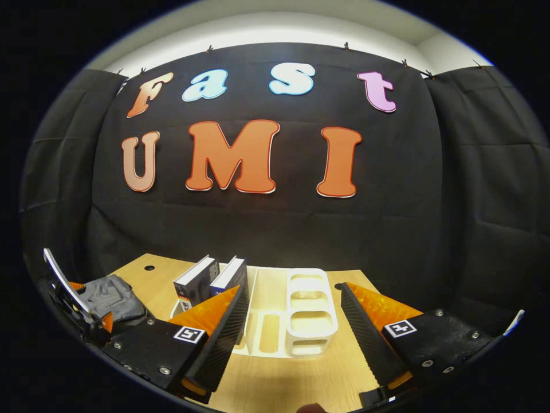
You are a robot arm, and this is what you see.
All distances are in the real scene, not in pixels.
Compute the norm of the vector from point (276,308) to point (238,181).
53.1 centimetres
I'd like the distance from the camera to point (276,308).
49.7 centimetres
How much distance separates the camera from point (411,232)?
68.8 centimetres
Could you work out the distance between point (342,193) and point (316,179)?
12.0 centimetres
